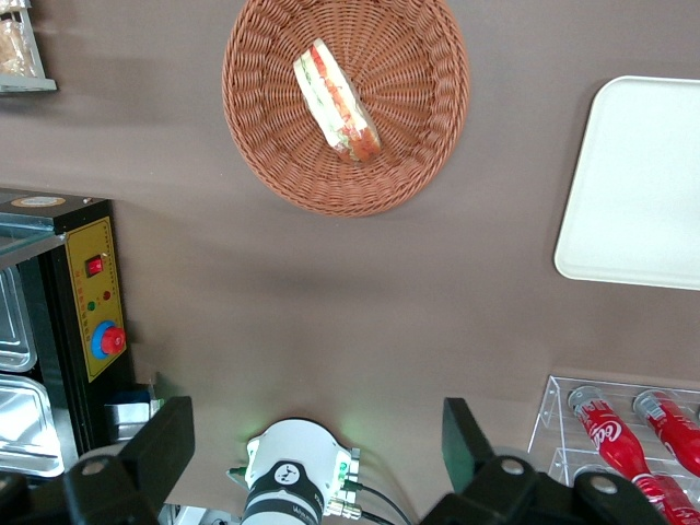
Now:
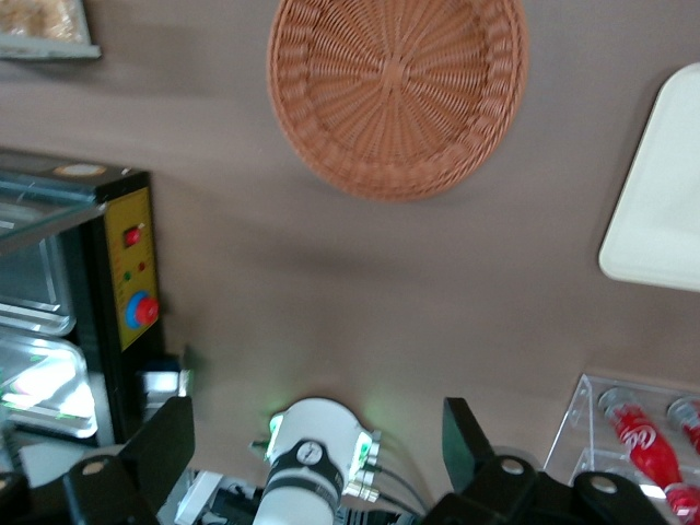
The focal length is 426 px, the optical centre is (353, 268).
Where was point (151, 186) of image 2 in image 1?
[113, 214]
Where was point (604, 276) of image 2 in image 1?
[561, 277]
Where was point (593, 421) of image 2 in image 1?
[563, 420]
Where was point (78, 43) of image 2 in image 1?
[32, 77]
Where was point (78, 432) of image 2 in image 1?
[44, 473]
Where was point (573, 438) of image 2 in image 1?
[547, 438]
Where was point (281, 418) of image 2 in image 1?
[258, 442]
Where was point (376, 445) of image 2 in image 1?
[356, 463]
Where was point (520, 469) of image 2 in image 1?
on the gripper
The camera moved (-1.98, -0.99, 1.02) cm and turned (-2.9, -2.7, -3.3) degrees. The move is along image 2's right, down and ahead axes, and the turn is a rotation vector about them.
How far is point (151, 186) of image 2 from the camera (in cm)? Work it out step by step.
Match in image 1: (113, 214)
Lens distortion: small
Corrected for the turn = (113, 214) rotated by (2.9, 2.7, 3.3) degrees = (141, 181)
Disparity in x = 141 - 151 = -10 px
Pixels from centre = 141 - 353 = -212 px
Depth = (focal length × move right - pixels from centre × move ahead) / disparity = (426 × (-1.98) - (-212) × 1.02) / (-10) = (-843.48 - (-216.24)) / (-10) = -627.24 / (-10) = 62.7 cm
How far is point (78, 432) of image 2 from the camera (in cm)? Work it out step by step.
Match in image 1: (44, 473)
Lens distortion: small
Corrected for the turn = (44, 473) rotated by (2.9, 2.7, 3.3) degrees = (70, 425)
Disparity in x = 70 - 78 = -8 px, too small to triangulate
Depth by eye ≈ 72.2 cm
